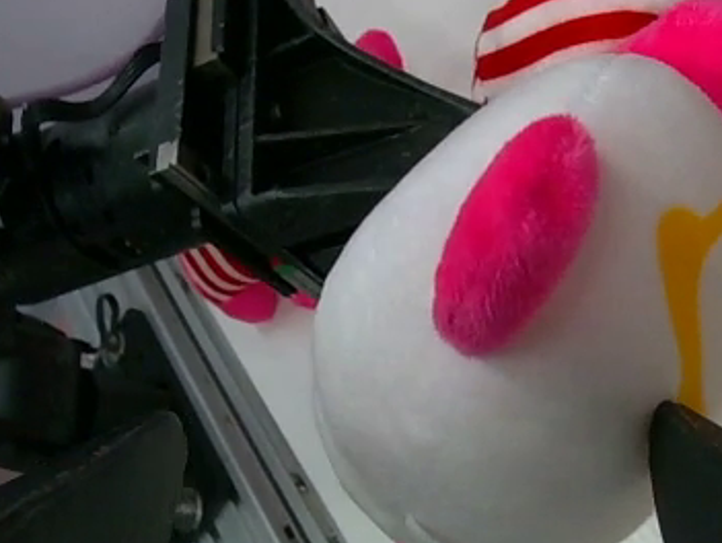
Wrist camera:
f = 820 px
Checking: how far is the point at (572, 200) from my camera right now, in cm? The point at (572, 200) sits 12.5 cm from the camera.
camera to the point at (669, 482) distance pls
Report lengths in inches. The point at (669, 482) appears at a camera distance of 5.1 in.
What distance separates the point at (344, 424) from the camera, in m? From the lens, the point at (344, 424) is about 0.145 m away.
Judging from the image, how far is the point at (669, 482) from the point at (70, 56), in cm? The distance of the point at (669, 482) from the point at (70, 56) is about 69.5 cm.
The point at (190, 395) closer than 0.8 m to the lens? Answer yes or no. Yes.
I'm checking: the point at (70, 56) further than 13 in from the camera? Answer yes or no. Yes.
